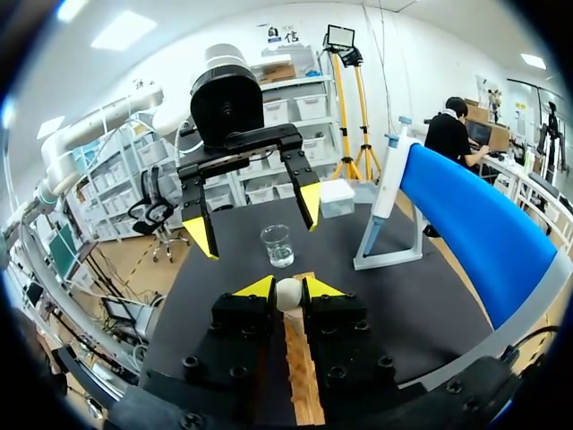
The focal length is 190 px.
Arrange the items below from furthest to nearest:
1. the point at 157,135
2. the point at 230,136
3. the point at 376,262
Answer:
1. the point at 157,135
2. the point at 376,262
3. the point at 230,136

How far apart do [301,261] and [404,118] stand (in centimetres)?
36.3

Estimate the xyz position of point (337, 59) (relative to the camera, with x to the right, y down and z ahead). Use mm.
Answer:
(418, -1336, 1256)

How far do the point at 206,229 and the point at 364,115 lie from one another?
2.005 metres

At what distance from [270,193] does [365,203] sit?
1.521 metres

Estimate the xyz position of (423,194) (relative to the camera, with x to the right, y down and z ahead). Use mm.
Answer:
(149, -16, 172)

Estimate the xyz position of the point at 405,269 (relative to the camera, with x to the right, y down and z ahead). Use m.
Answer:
(0.246, 0.128, 0.336)

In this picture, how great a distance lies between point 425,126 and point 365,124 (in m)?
0.864

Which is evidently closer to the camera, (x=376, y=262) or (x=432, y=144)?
(x=376, y=262)

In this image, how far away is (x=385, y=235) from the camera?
1.453 feet

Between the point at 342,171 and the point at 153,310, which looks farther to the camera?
the point at 342,171

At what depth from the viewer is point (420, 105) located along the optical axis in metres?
1.928

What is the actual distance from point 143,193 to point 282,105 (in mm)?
1807

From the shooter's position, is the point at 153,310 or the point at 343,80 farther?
the point at 343,80

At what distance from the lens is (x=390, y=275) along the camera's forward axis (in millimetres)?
334

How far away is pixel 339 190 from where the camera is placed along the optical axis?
1.853 ft

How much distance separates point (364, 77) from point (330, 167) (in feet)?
4.244

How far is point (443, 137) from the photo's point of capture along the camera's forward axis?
94.7 cm

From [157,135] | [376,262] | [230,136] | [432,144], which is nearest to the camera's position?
[230,136]

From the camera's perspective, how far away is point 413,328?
22.1 cm

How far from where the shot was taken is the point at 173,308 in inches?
13.56

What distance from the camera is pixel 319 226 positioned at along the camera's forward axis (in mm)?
538

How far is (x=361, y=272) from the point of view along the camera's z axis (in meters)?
0.364
